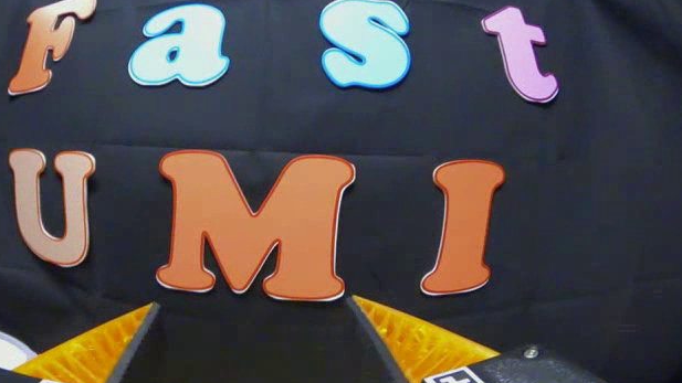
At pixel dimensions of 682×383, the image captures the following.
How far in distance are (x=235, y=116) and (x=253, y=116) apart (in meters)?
0.020

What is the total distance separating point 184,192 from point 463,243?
0.329m

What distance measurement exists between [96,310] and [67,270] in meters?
0.071

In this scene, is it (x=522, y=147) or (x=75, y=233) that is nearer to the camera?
(x=75, y=233)

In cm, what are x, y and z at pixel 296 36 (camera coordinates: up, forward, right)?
(21.2, 39.1, -4.5)

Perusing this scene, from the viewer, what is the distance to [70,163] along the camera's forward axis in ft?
1.124

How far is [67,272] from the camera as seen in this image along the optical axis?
1.128ft

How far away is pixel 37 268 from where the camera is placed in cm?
33.6

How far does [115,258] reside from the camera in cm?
35.0

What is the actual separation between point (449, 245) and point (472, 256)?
0.128ft

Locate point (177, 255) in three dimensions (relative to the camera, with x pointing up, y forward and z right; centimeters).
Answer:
(-8.5, 35.4, -17.4)

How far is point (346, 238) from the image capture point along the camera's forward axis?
383 mm

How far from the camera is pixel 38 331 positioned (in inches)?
13.47

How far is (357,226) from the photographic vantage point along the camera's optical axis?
1.262 feet

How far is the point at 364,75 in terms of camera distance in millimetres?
394

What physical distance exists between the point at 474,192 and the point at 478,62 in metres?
0.196

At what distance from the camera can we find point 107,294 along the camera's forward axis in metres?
0.351

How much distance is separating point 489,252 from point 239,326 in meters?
0.314

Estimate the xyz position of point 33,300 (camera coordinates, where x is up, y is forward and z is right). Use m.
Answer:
(-0.202, 0.340, -0.410)
